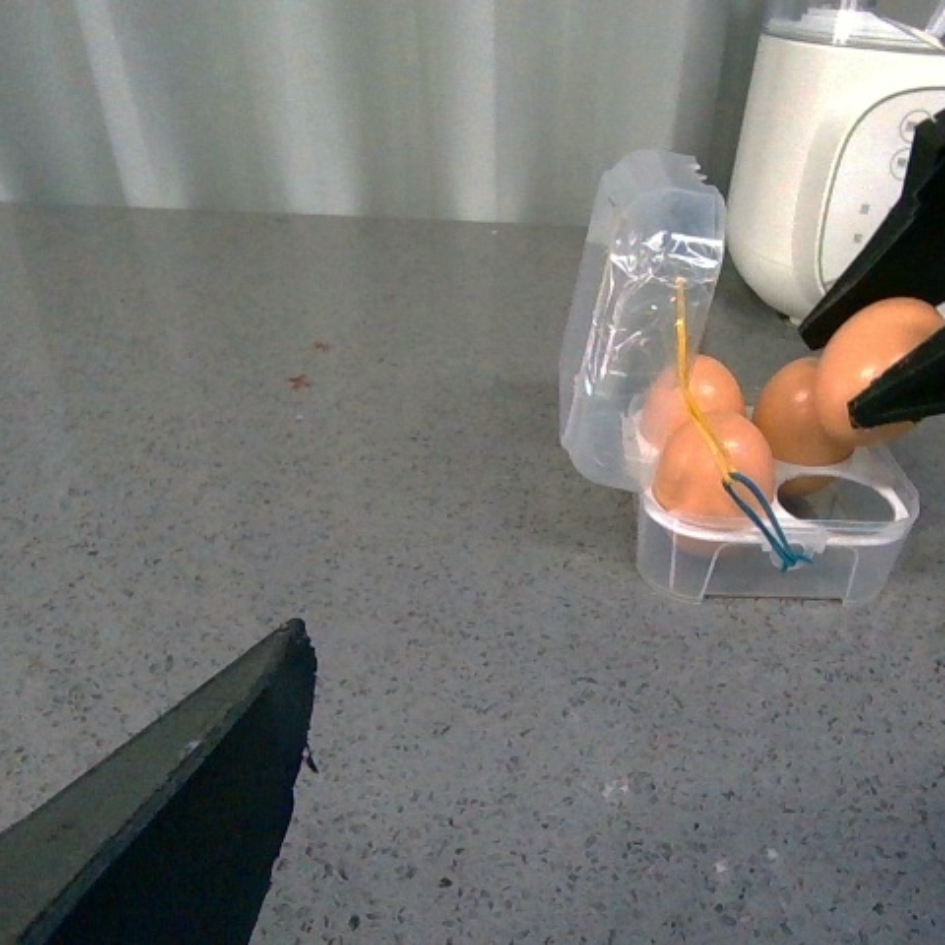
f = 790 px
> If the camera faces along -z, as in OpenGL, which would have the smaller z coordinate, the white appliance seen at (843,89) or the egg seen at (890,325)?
the white appliance
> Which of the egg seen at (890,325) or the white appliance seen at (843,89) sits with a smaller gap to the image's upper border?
the white appliance
